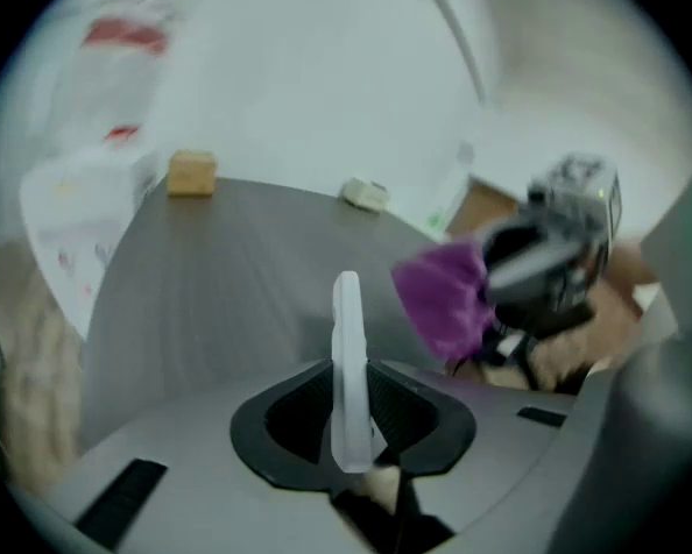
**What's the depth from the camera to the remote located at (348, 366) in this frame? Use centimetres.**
10.2

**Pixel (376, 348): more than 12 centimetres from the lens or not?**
yes

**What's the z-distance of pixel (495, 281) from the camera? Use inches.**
3.9

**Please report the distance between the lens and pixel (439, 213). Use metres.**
1.621

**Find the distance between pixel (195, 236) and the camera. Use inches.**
8.5

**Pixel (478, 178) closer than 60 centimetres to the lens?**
no

